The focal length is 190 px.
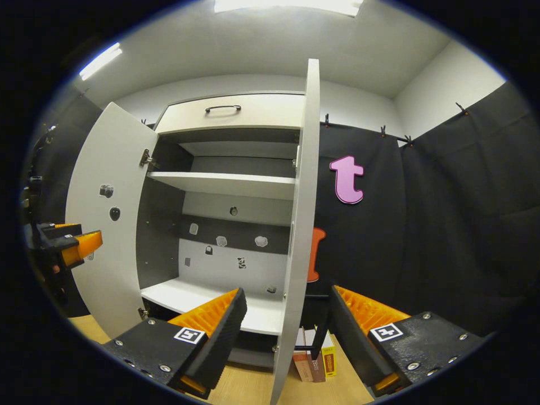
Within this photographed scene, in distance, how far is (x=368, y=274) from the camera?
2.217ft

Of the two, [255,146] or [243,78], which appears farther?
[243,78]

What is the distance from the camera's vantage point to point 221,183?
442 mm

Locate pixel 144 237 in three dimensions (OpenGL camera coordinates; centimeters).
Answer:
(-39.8, -11.8, -45.2)

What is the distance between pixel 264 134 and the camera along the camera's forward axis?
419 mm

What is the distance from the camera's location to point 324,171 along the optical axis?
2.763ft

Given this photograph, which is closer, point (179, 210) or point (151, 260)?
point (151, 260)

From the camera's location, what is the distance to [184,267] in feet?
2.146

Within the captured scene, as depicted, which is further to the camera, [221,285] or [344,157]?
[344,157]

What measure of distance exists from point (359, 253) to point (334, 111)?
165.4cm

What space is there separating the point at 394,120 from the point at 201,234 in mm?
2400

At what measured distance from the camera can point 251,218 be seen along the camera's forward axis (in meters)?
0.671

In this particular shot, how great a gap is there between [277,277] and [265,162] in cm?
49.9

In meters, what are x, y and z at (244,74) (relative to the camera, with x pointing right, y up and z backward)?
(-0.394, 1.934, -1.798)

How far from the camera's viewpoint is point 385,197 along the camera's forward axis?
77.1 cm

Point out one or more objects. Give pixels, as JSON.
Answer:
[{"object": "wooden floor", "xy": [245, 385]}]

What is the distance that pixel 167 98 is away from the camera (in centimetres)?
161.9

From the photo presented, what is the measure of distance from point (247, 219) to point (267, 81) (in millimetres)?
2187
